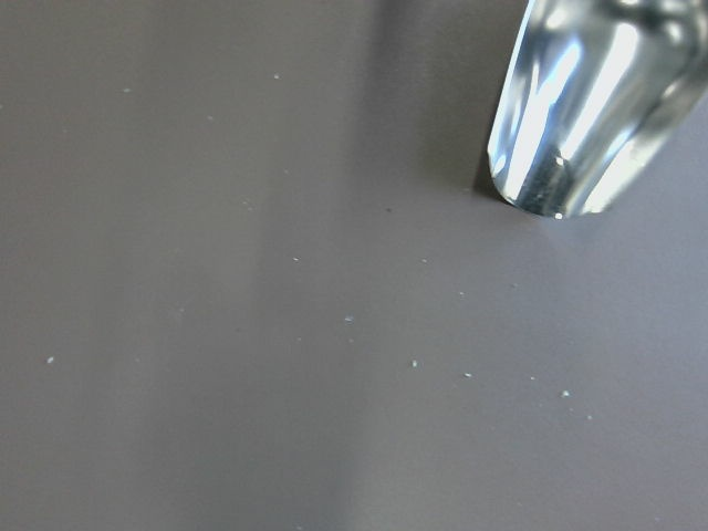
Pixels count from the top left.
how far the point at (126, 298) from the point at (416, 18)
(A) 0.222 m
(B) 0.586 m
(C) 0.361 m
A

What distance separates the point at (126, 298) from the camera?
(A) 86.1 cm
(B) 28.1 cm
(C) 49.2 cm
B

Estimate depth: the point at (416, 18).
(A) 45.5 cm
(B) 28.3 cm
B

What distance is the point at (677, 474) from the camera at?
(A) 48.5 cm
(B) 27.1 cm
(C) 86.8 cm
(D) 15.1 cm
B

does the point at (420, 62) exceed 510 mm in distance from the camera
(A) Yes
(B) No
B

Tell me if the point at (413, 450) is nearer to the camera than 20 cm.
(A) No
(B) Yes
A

